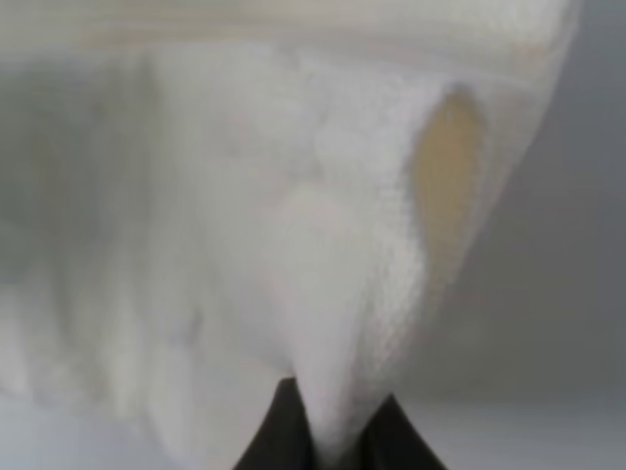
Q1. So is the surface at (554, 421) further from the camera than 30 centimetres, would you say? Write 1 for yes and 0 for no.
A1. 0

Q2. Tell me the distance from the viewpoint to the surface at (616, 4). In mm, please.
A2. about 143 millimetres

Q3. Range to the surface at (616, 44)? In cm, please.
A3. about 14.6 centimetres

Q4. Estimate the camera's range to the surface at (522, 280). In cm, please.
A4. about 16.8 centimetres

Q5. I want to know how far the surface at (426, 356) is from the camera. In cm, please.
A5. about 18.2 centimetres

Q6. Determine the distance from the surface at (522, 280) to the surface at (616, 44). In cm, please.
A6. about 6.0 centimetres

